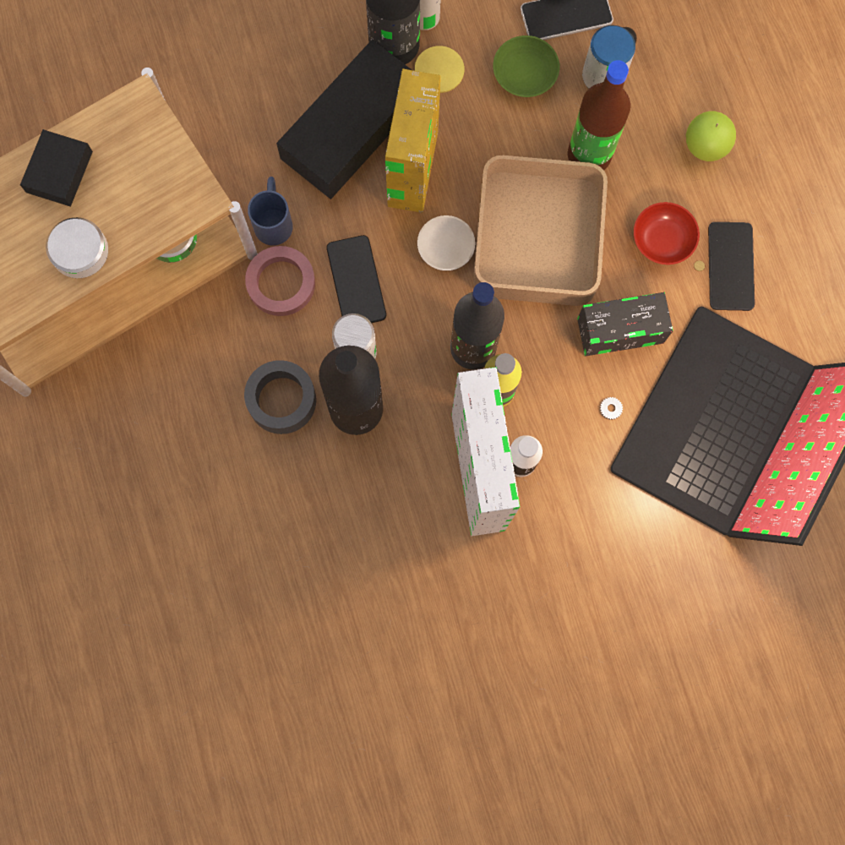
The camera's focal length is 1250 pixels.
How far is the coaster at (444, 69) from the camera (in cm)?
221.4
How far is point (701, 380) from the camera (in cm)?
204.2
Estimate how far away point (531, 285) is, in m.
2.081
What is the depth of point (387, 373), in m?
2.052
